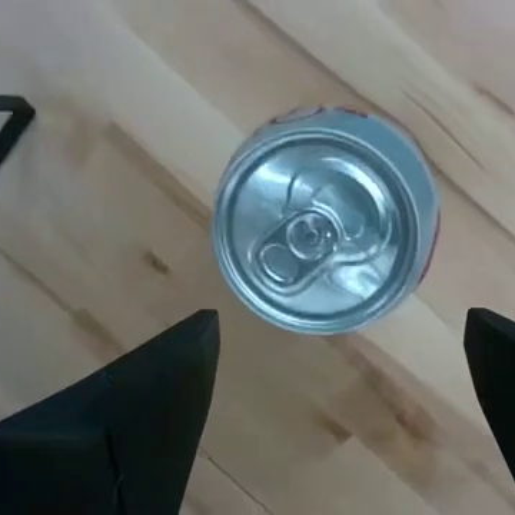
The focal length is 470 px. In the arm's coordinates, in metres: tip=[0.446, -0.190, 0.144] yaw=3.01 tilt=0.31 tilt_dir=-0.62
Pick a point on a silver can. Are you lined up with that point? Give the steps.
Silver can: at (325, 231)
Spot straight below the gripper: (364, 313)
Gap right in the image ≈ -0.010 m
Gap up in the image ≈ 0.022 m
Image right, in the arm's axes = (cos(yaw), sin(yaw)) = (cos(3.01), sin(3.01)) = (-0.991, 0.131)
Image up, in the arm's axes = (-sin(yaw), cos(yaw)) = (-0.131, -0.991)
Move = gap right * image right + gap up * image up = -0.010 * (-0.991, 0.131) + 0.022 * (-0.131, -0.991) = (0.007, -0.023) m
Goal = tip + move = (0.446, -0.190) + (0.007, -0.023) = (0.453, -0.213) m
Length of the move = sqrt(0.007^2 + (-0.023)^2) = 0.024 m
Lined up (within 0.02 m)? 0.024 >= 0.02, so no
